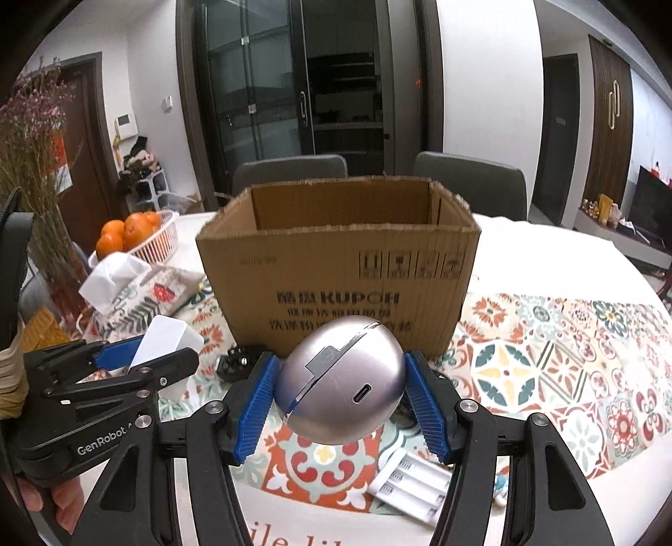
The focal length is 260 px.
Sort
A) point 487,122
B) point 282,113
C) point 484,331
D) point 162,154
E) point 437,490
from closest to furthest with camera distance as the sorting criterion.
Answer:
point 437,490 < point 484,331 < point 487,122 < point 282,113 < point 162,154

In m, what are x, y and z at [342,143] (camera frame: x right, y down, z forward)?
(0.025, -1.797, 2.820)

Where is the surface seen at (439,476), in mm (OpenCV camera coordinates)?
(80, 151, 157)

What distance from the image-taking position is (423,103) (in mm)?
1081

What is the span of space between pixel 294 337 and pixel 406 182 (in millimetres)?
211

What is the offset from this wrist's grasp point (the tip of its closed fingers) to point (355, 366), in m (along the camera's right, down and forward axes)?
(0.005, -0.006, -0.031)

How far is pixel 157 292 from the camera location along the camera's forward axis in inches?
12.04

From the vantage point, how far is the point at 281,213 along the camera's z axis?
309mm

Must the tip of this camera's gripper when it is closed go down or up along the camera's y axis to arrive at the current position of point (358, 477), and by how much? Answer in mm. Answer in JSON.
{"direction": "down", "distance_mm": 117}

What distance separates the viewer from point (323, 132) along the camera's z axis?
9.092 feet

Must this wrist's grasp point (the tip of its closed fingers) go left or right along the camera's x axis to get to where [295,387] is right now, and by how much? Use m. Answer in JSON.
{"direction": "left", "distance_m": 0.019}

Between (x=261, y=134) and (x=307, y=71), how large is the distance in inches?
19.09

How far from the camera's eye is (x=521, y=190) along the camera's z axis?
1.952ft

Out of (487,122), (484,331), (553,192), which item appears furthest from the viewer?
(553,192)

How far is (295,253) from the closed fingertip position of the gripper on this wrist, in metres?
0.088

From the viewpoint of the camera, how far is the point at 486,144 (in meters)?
1.030

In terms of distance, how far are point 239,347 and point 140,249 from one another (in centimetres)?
36.0

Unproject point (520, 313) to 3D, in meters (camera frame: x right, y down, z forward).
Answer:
(0.247, 0.034, 0.292)

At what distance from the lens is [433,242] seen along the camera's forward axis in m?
0.167

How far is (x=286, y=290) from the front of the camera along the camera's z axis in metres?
0.206

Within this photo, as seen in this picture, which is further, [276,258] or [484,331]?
[484,331]

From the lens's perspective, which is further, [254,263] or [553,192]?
[553,192]

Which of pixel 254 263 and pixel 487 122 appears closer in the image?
pixel 254 263

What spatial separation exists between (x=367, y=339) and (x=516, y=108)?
1499 millimetres

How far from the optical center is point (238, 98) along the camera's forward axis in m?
1.169

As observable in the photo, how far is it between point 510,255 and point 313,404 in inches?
18.17

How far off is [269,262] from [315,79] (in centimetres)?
342.8
